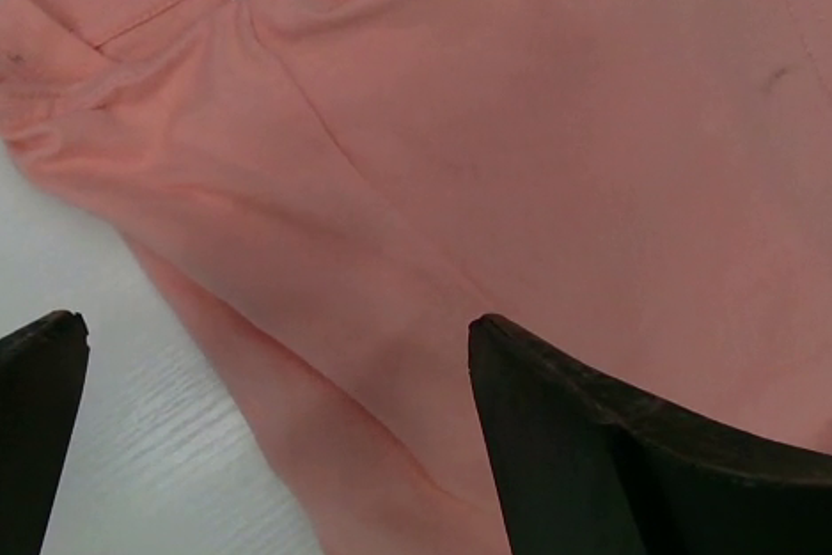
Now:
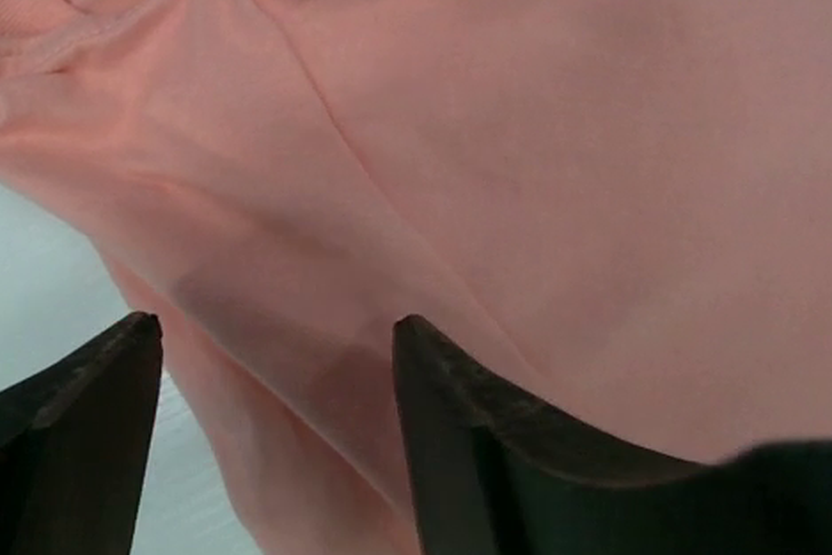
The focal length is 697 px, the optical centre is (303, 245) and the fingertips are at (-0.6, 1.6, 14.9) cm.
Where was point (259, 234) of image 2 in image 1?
[276, 227]
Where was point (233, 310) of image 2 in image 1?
[259, 289]
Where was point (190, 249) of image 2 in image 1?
[219, 243]
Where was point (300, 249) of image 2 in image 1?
[309, 240]
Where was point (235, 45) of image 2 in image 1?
[244, 81]
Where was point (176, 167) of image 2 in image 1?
[203, 178]
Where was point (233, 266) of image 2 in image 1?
[256, 253]
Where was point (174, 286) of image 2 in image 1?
[208, 273]
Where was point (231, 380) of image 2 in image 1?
[259, 353]
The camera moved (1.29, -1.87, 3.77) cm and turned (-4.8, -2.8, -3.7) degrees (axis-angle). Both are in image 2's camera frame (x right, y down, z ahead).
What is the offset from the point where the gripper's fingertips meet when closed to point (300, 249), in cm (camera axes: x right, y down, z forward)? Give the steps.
Match in image 1: (309, 240)
Lens distortion: small
Corrected for the turn = (309, 240) rotated by (4.8, 2.8, 3.7) degrees = (345, 183)
Shift in y = 183 - 249 = -66 px
Pixels from centre = 183 - 245 = -62 px
Depth = (focal length · move down - pixels from centre · move ahead) / shift = (697 · (-1.87) - (-62) · 3.77) / (-66) = (-1303.39 - (-233.74)) / (-66) = -1069.65 / (-66) = 16.2 cm
Right of the camera = (x - centre x) · depth / focal length = (300 - 303) · 16.2 / 697 = -0.1 cm
Down from the camera = (y - centre y) · depth / focal length = (249 - 245) · 16.2 / 697 = 0.1 cm
Offset = (right, down, depth) - fingertips = (-0.1, 0.1, 16.2) - (-0.6, 1.6, 14.9) = (0.5, -1.5, 1.3) cm
If I closed now, would that point be between the fingertips? no
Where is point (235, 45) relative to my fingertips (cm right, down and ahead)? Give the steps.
Match in image 1: (244, 81)
Lens distortion: small
Corrected for the turn = (244, 81) rotated by (4.8, 2.8, 3.7) degrees = (290, 16)
Shift in x = 290 - 235 = 55 px
Pixels from centre = 290 - 303 = -13 px
Depth = (focal length · move right - pixels from centre · move ahead) / shift = (697 · 1.29 - (-13) · 3.77) / 55 = (899.13 - (-49.01)) / 55 = 948.14 / 55 = 17.2 cm
Right of the camera = (x - centre x) · depth / focal length = (235 - 303) · 17.2 / 697 = -1.7 cm
Down from the camera = (y - centre y) · depth / focal length = (45 - 245) · 17.2 / 697 = -4.9 cm
Offset = (right, down, depth) - fingertips = (-1.7, -4.9, 17.2) - (-0.6, 1.6, 14.9) = (-1.1, -6.5, 2.3) cm
If I closed now, would that point be between the fingertips? no
